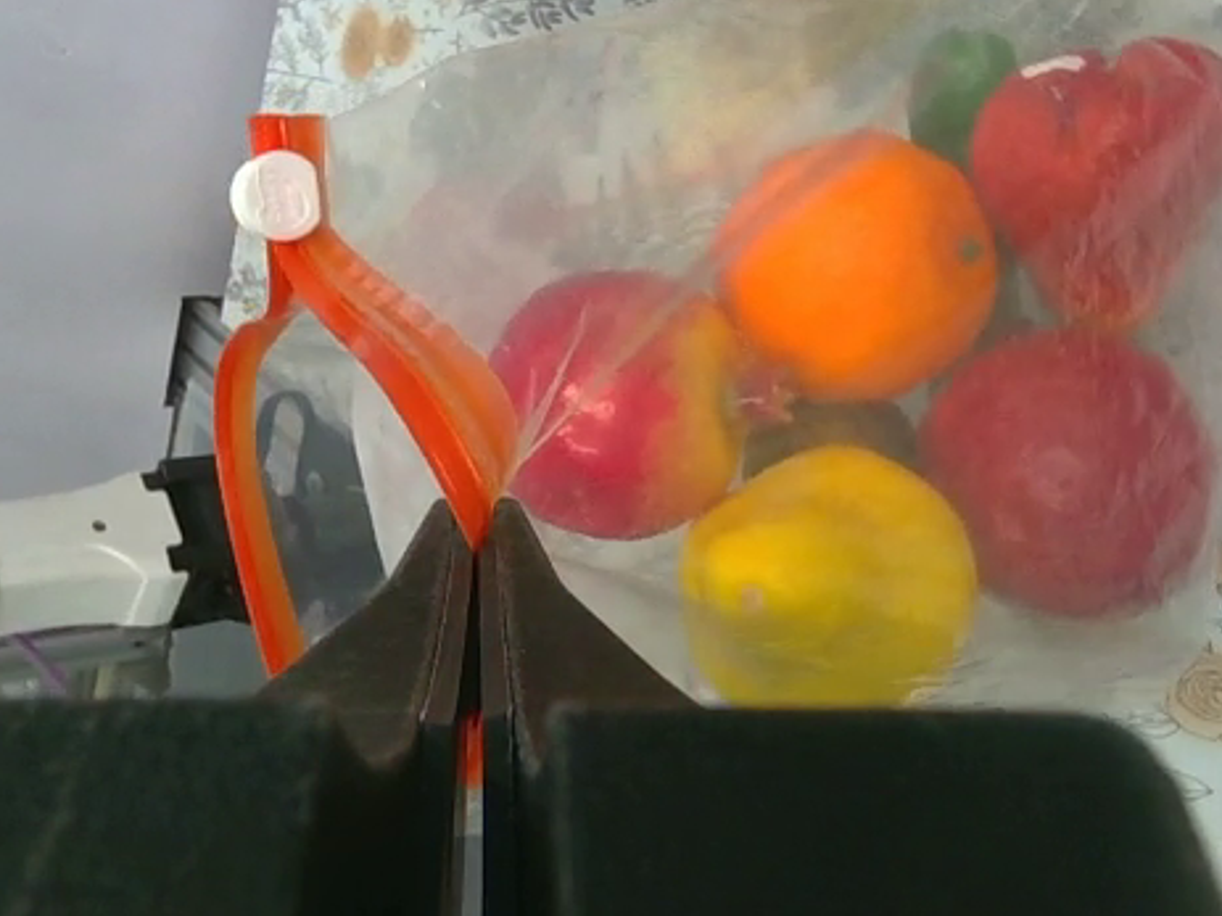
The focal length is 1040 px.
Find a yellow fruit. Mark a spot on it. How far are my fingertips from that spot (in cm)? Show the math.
Where the fingertips would meet: at (479, 517), depth ~ 14.9 cm
Yellow fruit: at (832, 584), depth ~ 23.6 cm
Forward = object depth - fingertip depth = 23.6 - 14.9 = 8.7 cm
Right of the fingertips ~ 8.0 cm
Down from the fingertips ~ 2.7 cm
Distance = sqrt(forward**2 + right**2 + down**2) = sqrt(8.7**2 + 8.0**2 + 2.7**2) = 12.1 cm
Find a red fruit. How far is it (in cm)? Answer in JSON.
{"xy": [1064, 444], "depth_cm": 24.6}
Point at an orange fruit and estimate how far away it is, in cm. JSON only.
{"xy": [861, 260], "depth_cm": 25.9}
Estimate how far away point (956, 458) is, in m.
0.252
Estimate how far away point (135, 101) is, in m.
0.745
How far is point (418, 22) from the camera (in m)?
0.604
